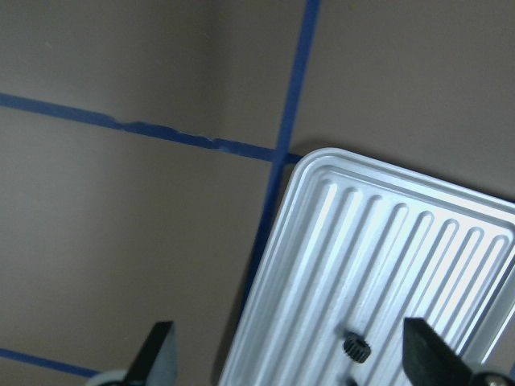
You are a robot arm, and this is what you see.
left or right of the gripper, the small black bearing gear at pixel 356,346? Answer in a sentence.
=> To reach the small black bearing gear at pixel 356,346, the hand has to go right.
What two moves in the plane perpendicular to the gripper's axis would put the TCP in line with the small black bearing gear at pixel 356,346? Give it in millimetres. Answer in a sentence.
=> The alignment correction needed for the small black bearing gear at pixel 356,346 in the gripper frame is 66 mm to the right and 82 mm down.
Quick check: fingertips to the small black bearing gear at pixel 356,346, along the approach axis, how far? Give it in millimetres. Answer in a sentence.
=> Along where the gripper points, the separation between its tips and the small black bearing gear at pixel 356,346 is 133 mm.
